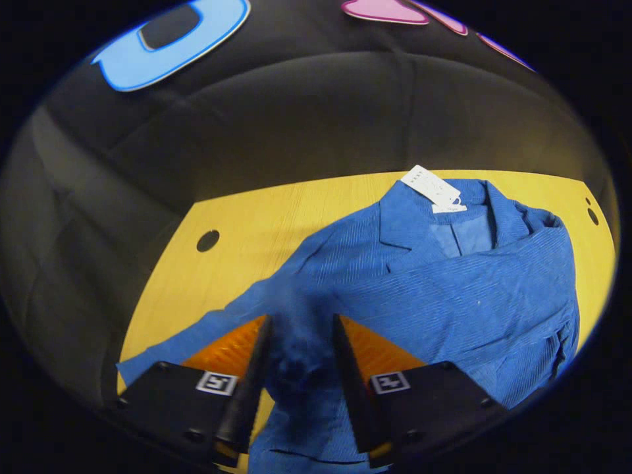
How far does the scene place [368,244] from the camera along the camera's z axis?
0.271m

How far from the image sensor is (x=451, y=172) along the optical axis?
13.04 inches

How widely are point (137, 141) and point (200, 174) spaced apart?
7.26 inches

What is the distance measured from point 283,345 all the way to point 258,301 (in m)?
0.073

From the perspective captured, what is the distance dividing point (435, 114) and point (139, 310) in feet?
2.318

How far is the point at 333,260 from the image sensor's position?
26.8cm

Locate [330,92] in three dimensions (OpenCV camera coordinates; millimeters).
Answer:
(27, -239, 239)

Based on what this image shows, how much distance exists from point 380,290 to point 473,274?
0.118 meters

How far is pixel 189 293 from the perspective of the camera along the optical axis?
1.000 feet

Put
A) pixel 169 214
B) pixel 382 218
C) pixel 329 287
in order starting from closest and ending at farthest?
pixel 329 287, pixel 382 218, pixel 169 214

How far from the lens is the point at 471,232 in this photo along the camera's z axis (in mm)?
233

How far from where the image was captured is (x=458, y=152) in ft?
0.963

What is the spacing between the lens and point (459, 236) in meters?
0.237

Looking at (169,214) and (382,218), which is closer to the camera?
(382,218)

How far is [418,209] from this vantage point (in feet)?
0.938

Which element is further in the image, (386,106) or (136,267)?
(136,267)

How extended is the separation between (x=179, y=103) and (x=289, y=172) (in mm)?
269

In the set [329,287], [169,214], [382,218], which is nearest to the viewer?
[329,287]

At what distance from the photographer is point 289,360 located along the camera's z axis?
7.18 inches

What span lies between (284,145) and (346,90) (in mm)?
158

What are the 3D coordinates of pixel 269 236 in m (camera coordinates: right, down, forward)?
(-0.077, -0.002, 0.344)

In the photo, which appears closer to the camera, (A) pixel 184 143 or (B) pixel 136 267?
(A) pixel 184 143

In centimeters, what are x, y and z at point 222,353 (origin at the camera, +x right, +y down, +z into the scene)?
(-4.8, 7.0, 8.6)
